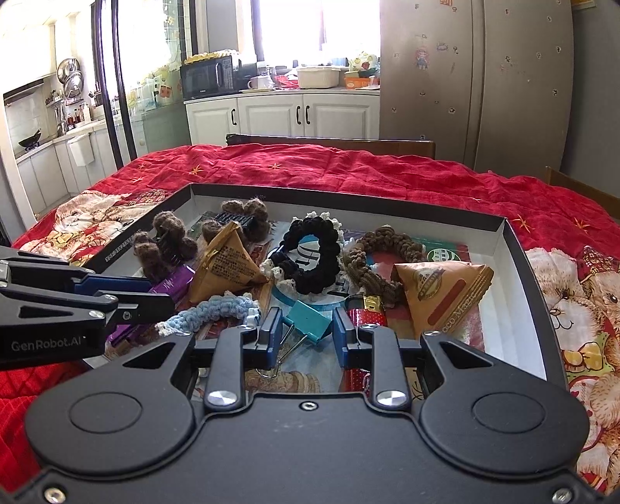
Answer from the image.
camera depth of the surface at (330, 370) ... 0.148 metres
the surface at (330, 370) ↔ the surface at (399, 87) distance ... 1.207 metres
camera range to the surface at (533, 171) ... 0.983 metres
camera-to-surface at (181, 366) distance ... 0.069 metres
